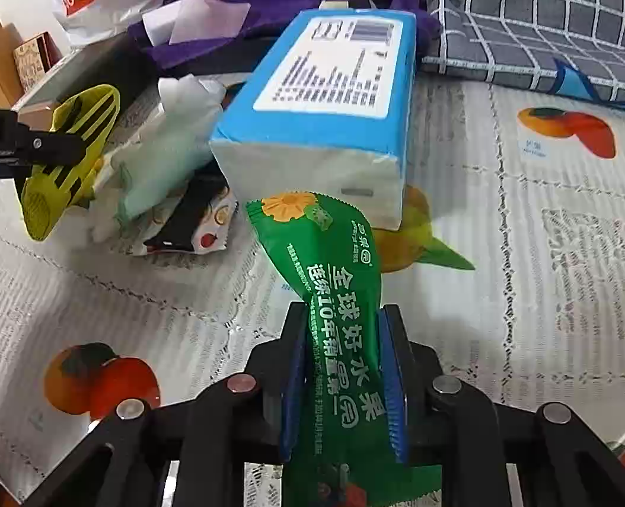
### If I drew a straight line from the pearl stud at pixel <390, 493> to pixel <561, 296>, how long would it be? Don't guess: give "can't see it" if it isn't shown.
can't see it

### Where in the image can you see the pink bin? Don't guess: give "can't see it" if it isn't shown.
can't see it

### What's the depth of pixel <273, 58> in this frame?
7.5 inches

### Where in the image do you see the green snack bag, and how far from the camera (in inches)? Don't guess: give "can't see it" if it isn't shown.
<337, 328>, 4.2 inches

